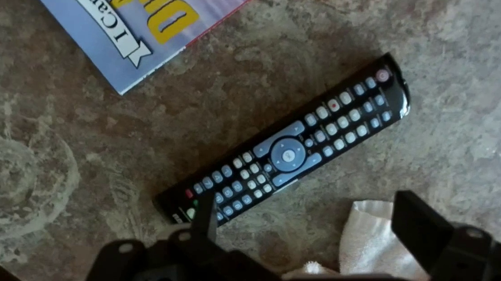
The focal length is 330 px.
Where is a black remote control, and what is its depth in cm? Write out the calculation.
Position in the image: (363, 104)
Endpoints: (173, 220), (404, 80)
Span in pixels = sqrt((404 - 173)^2 + (220 - 80)^2) = 270 px
Physical span ≈ 19.5 cm
Depth = focal length * physical span / span in pixels = 330 * 19.5 / 270 = 23.8 cm
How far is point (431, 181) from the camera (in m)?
0.289
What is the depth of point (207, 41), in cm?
23.2
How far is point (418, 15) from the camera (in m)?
0.243
